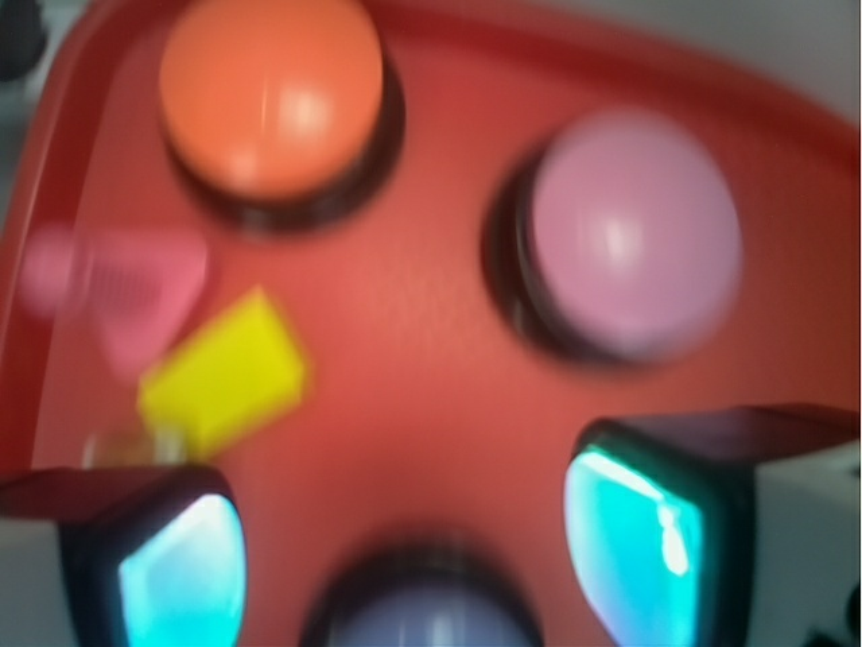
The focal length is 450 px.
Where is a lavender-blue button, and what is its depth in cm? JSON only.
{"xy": [424, 613], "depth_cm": 13.0}
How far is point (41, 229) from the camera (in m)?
0.15
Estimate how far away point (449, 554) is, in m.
0.16
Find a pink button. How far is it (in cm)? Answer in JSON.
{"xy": [632, 236], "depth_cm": 14.1}
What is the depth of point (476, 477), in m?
0.17
